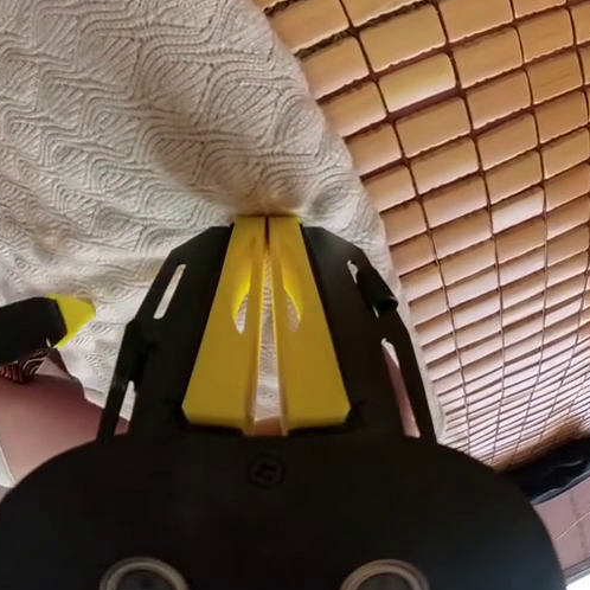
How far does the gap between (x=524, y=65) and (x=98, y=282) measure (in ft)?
0.99

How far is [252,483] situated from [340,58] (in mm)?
165

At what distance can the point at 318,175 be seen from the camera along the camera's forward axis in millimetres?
155

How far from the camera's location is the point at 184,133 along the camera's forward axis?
5.51 inches

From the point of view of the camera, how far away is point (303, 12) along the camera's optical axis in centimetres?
11.5

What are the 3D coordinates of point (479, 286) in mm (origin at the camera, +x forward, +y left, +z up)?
(228, -135, 1)

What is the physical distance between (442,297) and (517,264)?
0.204ft

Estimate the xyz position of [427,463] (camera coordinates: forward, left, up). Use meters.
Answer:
(0.055, -0.023, -0.031)

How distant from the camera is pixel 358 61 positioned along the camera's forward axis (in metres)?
0.13

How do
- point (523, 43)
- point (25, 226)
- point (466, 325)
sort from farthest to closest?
point (466, 325)
point (25, 226)
point (523, 43)

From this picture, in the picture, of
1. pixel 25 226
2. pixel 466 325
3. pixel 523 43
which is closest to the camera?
pixel 523 43

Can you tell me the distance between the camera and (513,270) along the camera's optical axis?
22.1 cm

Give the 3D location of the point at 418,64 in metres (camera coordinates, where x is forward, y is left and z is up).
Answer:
(0.132, -0.065, 0.110)

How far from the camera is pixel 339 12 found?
4.55 inches

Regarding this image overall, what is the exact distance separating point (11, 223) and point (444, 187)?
29.0cm

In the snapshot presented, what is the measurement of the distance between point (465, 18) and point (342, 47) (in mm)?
68

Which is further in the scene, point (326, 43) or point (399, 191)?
point (399, 191)

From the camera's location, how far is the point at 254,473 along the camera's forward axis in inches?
2.10

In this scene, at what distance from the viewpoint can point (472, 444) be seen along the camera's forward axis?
0.43m

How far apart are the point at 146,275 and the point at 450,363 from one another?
258mm

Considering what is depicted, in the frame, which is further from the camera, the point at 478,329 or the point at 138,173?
the point at 478,329

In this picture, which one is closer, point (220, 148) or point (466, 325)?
point (220, 148)

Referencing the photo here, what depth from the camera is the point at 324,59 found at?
0.13 metres
